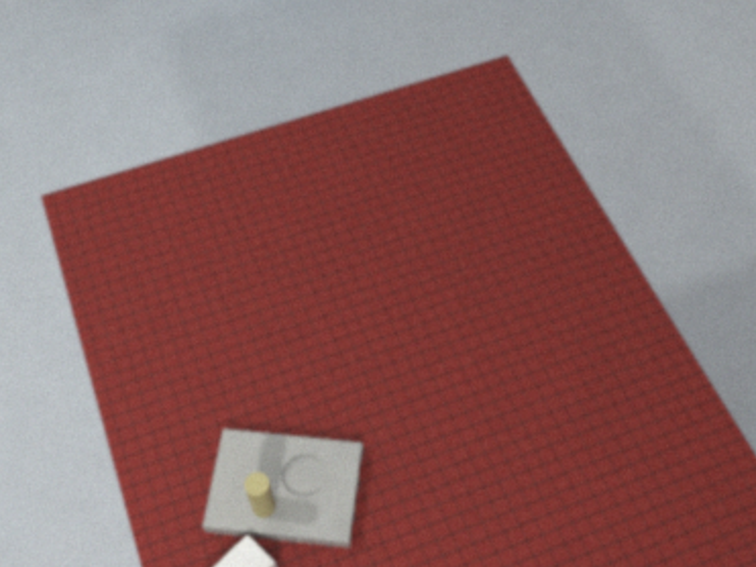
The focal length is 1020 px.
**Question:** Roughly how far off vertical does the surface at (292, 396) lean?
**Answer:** 90 deg

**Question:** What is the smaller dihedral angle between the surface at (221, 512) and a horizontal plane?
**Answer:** 0 deg

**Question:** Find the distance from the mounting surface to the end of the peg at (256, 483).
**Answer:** 2.7 in

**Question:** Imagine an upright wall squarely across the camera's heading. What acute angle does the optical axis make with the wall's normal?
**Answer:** 58 deg

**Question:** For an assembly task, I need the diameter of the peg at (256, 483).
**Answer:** 1.0 in

